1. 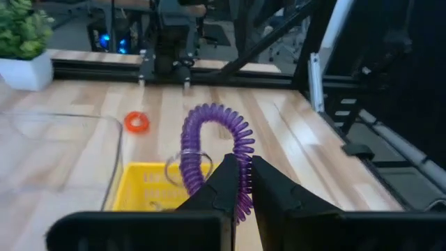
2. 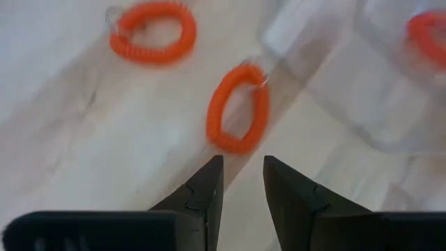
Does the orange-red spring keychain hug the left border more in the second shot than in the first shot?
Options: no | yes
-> no
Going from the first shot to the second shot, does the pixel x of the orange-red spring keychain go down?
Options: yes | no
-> no
